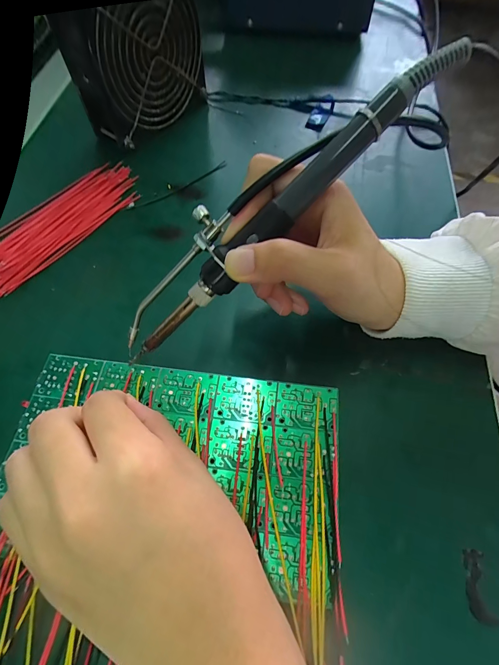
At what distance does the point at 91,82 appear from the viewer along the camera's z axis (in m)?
0.27

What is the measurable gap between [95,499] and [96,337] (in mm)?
141

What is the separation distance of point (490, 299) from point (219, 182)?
0.759 ft

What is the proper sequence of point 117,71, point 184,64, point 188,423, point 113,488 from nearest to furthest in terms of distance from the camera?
point 113,488 < point 188,423 < point 117,71 < point 184,64

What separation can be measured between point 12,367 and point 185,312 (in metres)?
0.13

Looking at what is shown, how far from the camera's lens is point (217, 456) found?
18.0 centimetres

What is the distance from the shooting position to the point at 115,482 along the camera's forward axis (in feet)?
0.36

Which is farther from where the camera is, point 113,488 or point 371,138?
point 371,138

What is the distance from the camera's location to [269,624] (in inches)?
4.80

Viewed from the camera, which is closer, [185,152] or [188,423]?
[188,423]

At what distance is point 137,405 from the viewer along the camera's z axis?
0.573ft

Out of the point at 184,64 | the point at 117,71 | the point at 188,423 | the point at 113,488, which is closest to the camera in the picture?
the point at 113,488

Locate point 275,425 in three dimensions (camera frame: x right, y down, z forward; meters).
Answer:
(0.014, 0.051, 0.188)

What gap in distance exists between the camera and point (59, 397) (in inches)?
7.65

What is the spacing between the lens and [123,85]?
279 mm

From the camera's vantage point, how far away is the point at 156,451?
0.404 feet

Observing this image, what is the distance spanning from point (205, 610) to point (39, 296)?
222mm

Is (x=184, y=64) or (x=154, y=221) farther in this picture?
(x=184, y=64)

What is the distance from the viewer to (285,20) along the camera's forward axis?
0.50 meters

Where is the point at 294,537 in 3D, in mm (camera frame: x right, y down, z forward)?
(22, 98, 162)

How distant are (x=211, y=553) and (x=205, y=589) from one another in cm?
1.1

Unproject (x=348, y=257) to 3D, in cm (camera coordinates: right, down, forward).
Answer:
(4.7, -3.5, 15.9)

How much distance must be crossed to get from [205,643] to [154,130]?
0.37 meters
